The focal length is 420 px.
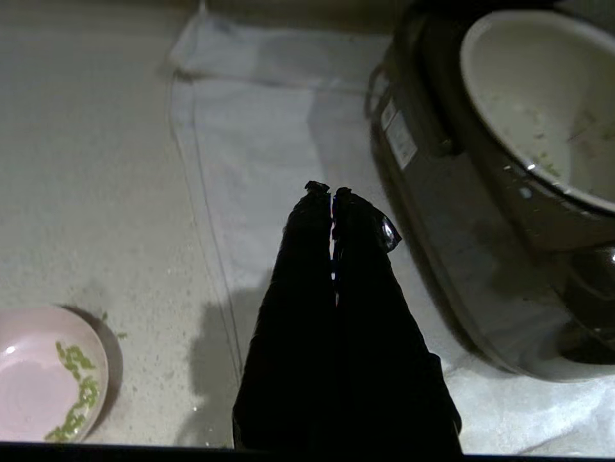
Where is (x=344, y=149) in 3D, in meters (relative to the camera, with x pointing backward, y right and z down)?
(-0.498, 0.041, -0.095)

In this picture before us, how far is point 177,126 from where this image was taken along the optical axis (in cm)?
45.9

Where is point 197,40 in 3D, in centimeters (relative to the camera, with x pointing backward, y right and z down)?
(-47.2, -12.5, -21.4)

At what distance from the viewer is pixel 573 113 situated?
0.478m

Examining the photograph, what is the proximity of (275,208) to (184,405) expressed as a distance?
0.683 feet

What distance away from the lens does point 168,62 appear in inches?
19.49

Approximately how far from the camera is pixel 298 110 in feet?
1.650

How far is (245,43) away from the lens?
1.637 feet

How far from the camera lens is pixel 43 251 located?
36.3 centimetres

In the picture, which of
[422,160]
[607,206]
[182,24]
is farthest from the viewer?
[182,24]

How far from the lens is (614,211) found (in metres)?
0.310

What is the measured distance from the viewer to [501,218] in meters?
0.316

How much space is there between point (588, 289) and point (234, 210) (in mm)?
303

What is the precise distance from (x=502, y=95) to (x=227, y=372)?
42.4 cm

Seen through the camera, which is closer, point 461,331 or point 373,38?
point 461,331

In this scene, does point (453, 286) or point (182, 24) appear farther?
point (182, 24)

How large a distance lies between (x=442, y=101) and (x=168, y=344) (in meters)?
0.307
